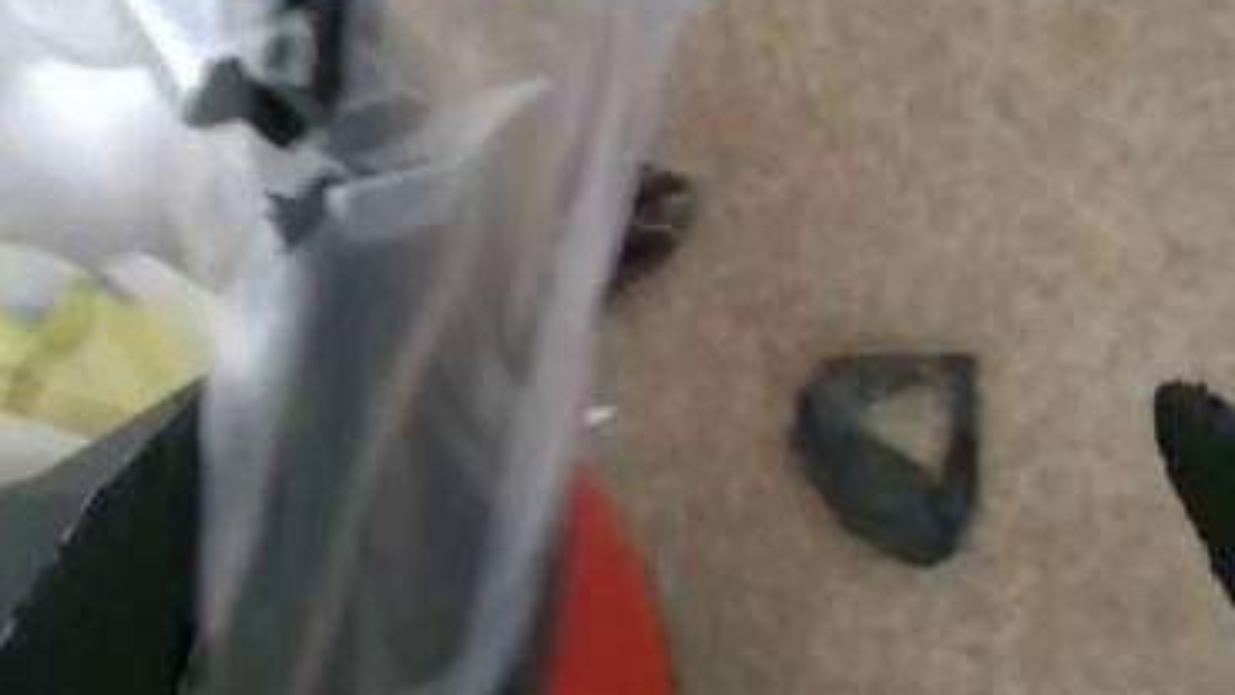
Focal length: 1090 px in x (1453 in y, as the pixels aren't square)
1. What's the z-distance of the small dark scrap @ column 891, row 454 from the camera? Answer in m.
Roughly 0.370 m
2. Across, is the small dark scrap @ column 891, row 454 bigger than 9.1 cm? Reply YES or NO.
NO
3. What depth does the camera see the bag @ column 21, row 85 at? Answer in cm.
Roughly 13.2 cm
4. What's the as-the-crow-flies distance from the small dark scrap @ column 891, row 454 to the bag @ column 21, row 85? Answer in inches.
Roughly 11.7 in
